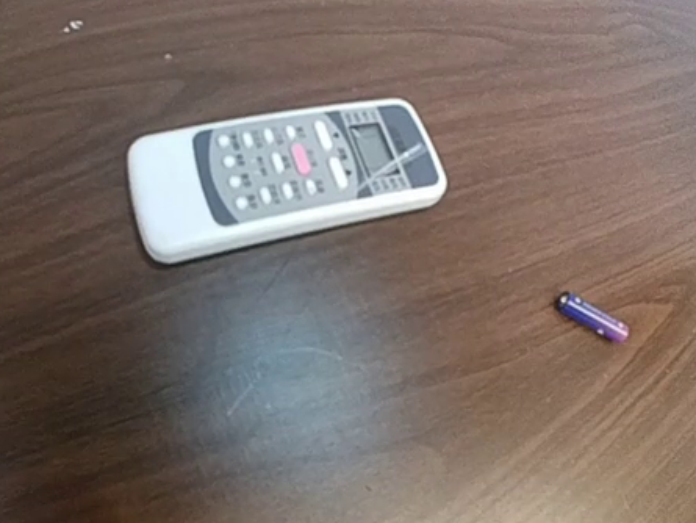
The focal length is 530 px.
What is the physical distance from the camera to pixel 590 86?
32.3 cm

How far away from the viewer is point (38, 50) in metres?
0.218

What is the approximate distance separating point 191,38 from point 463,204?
0.159m

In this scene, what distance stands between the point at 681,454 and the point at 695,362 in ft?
0.190

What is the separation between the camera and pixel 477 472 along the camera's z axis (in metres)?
0.207

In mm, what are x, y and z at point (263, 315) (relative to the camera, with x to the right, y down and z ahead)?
(-33, 21, 205)

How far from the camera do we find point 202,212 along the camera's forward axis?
19.5 centimetres

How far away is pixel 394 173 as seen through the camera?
225 millimetres

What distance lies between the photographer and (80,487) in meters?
0.161

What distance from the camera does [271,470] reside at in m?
0.184

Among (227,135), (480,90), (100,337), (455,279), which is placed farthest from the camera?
(480,90)

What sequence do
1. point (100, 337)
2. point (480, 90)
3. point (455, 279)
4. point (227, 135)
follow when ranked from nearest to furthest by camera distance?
1. point (100, 337)
2. point (227, 135)
3. point (455, 279)
4. point (480, 90)

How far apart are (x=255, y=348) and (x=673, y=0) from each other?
553 mm

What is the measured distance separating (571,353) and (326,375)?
12.5cm

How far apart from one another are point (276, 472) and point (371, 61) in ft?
0.682

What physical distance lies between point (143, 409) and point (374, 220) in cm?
12.7

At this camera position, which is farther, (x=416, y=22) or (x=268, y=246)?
(x=416, y=22)

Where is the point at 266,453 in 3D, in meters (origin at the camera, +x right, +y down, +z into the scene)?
(-0.030, 0.072, 0.186)

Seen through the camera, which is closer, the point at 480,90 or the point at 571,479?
the point at 571,479

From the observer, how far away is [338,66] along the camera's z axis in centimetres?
26.2

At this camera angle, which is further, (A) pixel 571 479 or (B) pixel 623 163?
(B) pixel 623 163

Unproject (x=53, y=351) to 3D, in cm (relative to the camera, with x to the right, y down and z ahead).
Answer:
(-11.1, 3.3, 17.6)

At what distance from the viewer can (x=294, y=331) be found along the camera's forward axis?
0.677ft
